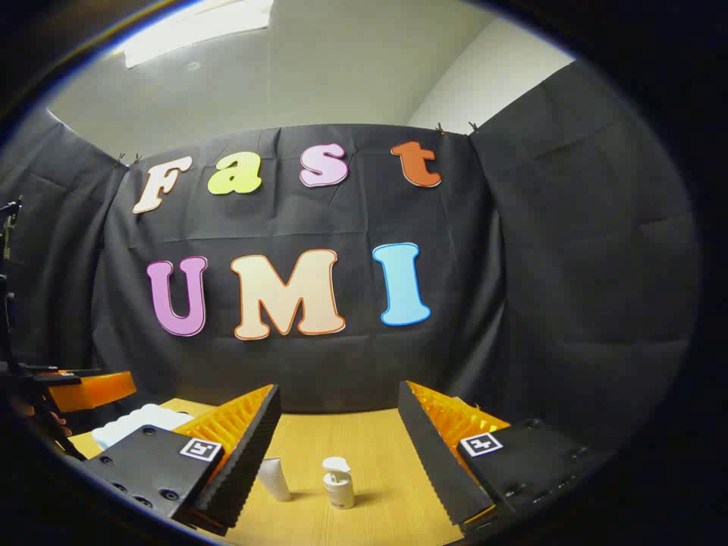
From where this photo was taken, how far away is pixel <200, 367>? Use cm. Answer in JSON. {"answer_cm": 61.9}
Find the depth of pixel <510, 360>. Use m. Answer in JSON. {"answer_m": 0.757}
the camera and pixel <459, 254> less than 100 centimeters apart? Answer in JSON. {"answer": true}
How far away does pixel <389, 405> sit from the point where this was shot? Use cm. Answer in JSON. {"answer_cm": 69.6}
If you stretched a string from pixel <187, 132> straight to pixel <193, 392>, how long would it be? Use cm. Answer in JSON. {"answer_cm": 317.5}
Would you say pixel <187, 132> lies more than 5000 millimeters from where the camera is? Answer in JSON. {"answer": false}
